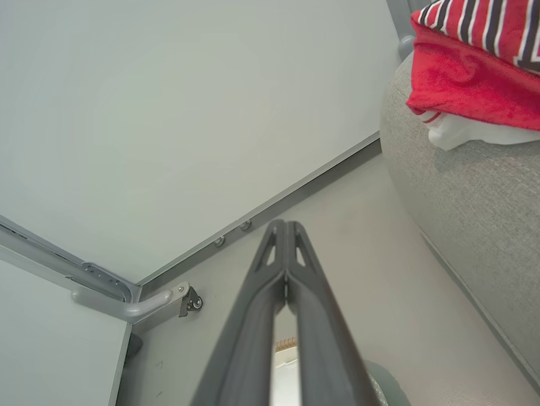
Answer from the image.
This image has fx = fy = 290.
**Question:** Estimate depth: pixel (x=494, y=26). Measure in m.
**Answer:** 0.152 m

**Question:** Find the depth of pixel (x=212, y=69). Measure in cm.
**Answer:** 54.1 cm

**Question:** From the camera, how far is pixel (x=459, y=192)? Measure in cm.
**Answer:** 23.5 cm

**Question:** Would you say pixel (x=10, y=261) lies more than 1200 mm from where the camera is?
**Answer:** nope

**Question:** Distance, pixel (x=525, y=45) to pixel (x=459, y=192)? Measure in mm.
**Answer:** 120 mm

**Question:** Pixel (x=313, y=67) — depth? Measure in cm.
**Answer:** 56.4 cm

